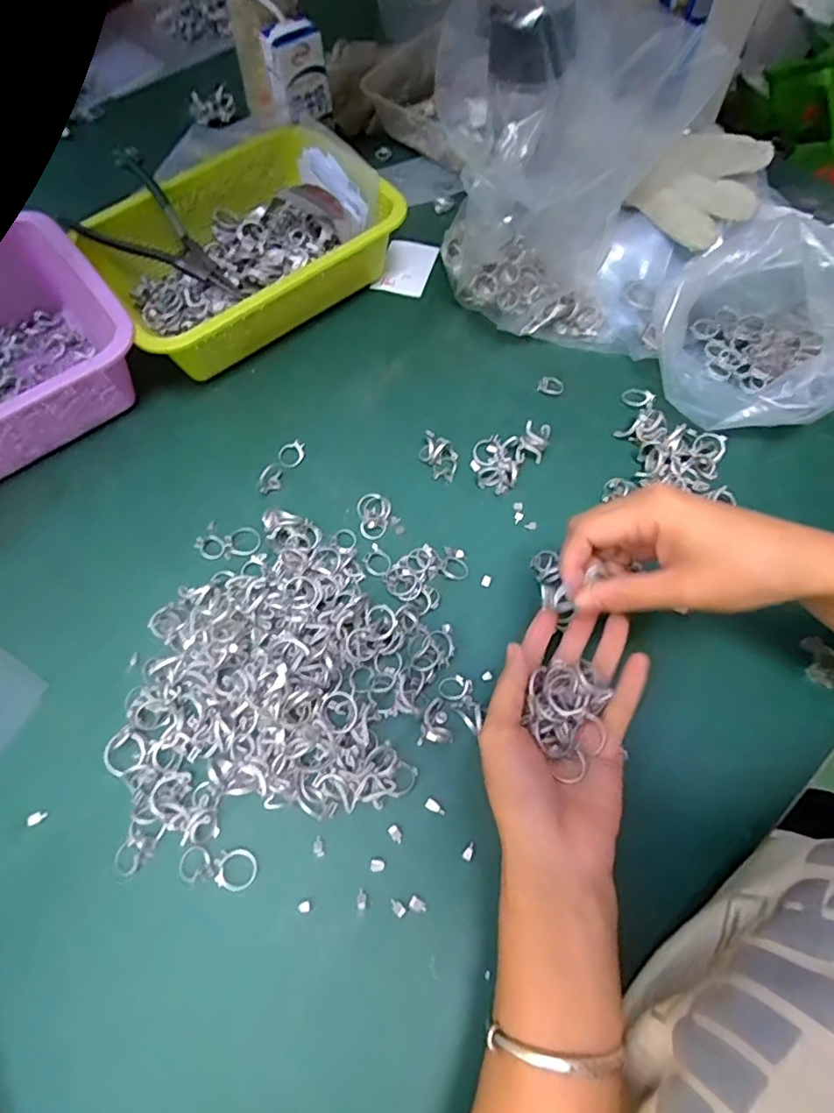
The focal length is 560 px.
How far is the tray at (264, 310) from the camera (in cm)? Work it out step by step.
Opposite edges: (135, 345), (397, 190)
Real span ≈ 28.9 cm
Apparent span = sqrt((397 - 135)^2 + (345 - 190)^2) = 304 px
Depth = focal length * real span / apparent span = 560 * 28.9 / 304 = 53.2 cm
